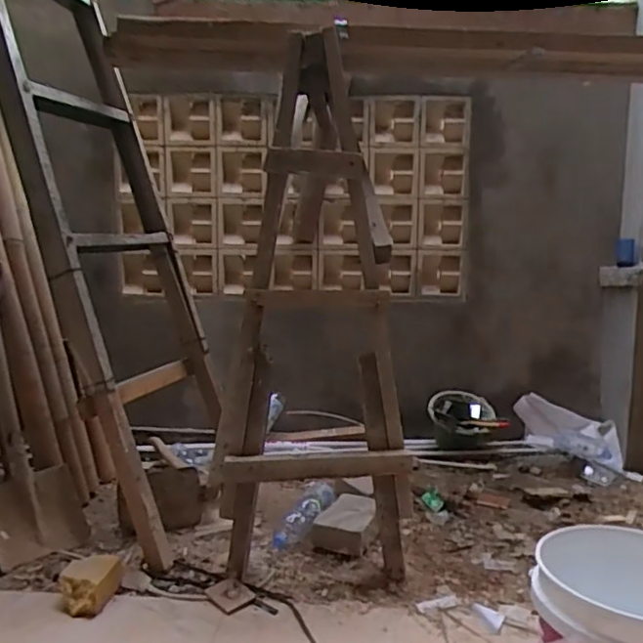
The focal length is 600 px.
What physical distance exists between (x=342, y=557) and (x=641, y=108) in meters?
1.956

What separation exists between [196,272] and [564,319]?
5.065 feet

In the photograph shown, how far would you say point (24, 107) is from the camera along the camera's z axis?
5.589ft

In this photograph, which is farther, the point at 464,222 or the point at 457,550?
the point at 464,222

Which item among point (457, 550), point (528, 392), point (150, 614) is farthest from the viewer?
point (528, 392)

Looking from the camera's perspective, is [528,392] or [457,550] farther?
[528,392]

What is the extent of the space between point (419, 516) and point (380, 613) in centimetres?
45.5

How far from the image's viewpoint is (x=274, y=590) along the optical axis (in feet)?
4.688

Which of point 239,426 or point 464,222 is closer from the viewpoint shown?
point 239,426

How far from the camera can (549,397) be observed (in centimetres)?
246.5

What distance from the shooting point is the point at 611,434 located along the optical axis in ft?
7.468

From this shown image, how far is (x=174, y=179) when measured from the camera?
8.374 feet

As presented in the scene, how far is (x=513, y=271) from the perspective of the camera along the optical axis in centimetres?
243.1

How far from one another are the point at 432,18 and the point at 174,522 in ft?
6.893

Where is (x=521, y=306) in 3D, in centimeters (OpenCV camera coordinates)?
(81.8, -6.2, 244.9)

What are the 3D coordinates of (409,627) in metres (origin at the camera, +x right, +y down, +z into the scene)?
(0.191, 0.660, 1.290)

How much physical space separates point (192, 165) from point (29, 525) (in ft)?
5.065

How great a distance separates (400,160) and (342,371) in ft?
2.904

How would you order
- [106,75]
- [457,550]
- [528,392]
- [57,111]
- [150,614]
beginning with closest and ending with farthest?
[150,614]
[457,550]
[57,111]
[106,75]
[528,392]

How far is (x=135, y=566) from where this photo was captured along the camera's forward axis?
153.5cm

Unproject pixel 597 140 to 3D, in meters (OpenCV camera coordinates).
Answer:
(1.101, -0.723, 2.387)

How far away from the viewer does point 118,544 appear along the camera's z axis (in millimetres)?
1693

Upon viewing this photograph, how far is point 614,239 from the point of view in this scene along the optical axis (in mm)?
2395
